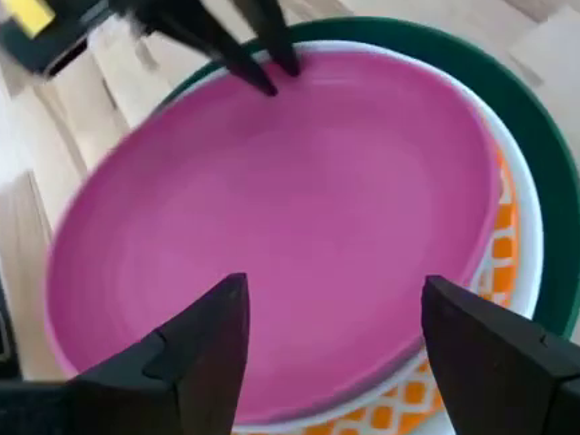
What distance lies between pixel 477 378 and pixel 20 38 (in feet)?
0.650

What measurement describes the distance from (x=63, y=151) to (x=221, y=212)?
0.650ft

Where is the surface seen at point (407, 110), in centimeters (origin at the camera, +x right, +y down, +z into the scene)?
(5.5, -4.9, 20.1)

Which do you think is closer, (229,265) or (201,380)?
(201,380)

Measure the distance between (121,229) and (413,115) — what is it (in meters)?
0.160

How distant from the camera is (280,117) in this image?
0.239m

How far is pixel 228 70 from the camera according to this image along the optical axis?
0.230 meters

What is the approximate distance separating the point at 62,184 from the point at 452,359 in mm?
333

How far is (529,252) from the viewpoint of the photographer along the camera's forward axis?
0.160 metres

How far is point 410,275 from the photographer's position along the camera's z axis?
17.7cm

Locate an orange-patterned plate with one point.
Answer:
(494,246)

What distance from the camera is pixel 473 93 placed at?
20.8cm

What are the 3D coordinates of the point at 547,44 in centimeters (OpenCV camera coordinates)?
(14.5, -9.8, 24.2)

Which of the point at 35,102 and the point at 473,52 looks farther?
the point at 35,102

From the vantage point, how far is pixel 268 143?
23.8cm

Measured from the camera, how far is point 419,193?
0.619 ft

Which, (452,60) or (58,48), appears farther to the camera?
(452,60)

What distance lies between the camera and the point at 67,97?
0.380 metres
